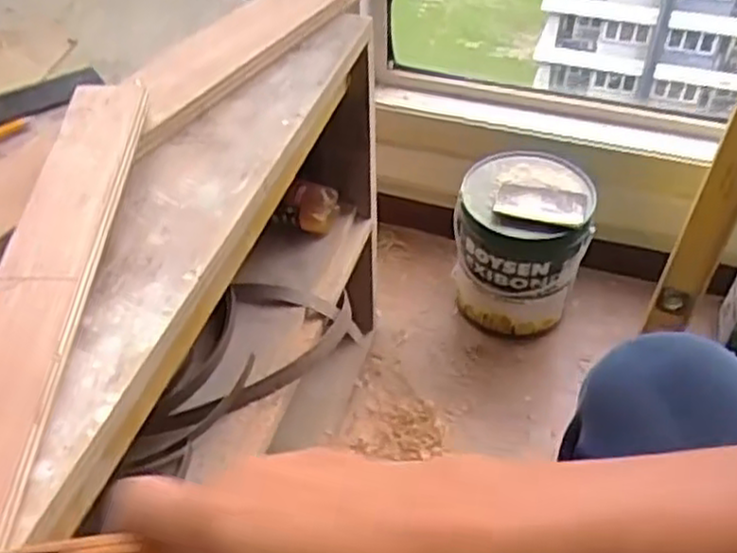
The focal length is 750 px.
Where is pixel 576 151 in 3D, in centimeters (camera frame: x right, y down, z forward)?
(28.8, -17.4, 104.2)

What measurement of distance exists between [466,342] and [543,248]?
0.209m

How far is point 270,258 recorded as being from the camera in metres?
0.823

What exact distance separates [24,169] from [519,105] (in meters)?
0.737

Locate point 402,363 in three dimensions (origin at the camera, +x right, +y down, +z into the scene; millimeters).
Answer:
(48, 121, 1046)

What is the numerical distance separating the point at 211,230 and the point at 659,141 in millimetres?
734

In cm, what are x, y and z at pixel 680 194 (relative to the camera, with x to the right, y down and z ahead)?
(42.8, -11.2, 103.5)

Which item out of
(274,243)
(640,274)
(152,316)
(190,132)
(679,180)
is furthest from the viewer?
(640,274)

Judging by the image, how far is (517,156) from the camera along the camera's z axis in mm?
1039

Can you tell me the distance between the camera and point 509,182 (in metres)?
0.994

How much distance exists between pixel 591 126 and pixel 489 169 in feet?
0.564

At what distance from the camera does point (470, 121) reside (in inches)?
42.73

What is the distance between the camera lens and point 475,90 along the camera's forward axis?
1095 mm

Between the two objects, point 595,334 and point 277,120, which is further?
point 595,334

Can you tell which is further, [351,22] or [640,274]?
[640,274]

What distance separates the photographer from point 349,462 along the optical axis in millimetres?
323

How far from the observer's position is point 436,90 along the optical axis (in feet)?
3.628

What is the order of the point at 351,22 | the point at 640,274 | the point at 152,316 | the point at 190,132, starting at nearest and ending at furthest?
the point at 152,316, the point at 190,132, the point at 351,22, the point at 640,274

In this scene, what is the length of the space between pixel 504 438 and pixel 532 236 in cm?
26.4

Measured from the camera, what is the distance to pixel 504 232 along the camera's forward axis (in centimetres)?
93.4

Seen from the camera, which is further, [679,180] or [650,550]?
[679,180]

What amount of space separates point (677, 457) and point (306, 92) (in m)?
0.438

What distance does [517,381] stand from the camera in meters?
1.035
